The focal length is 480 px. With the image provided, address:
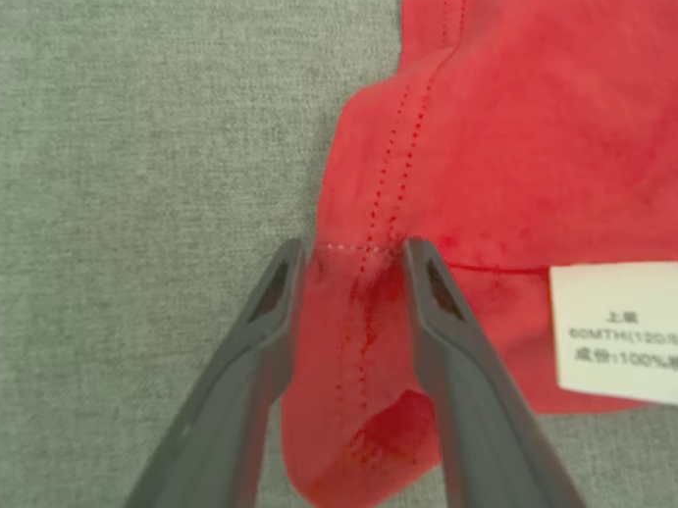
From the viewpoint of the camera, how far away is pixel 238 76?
0.369 feet

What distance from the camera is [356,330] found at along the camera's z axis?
0.10 meters

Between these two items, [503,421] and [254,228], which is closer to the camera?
[503,421]

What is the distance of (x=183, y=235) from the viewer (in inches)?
4.14

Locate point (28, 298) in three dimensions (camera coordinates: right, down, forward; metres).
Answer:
(-0.063, 0.009, 0.099)

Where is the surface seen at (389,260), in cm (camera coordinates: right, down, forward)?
(1.0, 0.1, 10.2)

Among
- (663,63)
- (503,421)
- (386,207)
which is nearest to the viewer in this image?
(503,421)

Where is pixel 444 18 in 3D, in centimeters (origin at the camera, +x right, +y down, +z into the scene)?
(2.7, -6.2, 11.9)

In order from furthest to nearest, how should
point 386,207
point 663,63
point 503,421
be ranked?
point 663,63
point 386,207
point 503,421

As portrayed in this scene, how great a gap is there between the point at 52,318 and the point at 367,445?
6.9 centimetres

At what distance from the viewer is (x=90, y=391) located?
0.324 feet

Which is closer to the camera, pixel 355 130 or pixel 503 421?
pixel 503 421

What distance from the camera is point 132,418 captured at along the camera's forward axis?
9.9cm

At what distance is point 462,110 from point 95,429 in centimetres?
10.1

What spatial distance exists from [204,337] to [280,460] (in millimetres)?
30

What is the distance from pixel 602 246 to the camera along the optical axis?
113 mm

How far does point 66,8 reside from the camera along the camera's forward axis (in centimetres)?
10.9

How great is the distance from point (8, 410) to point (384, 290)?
77mm

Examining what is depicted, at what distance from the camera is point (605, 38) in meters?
0.12

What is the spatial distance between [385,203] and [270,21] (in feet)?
0.19

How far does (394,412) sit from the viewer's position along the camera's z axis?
0.10 meters

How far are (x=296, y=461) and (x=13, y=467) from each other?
0.05m
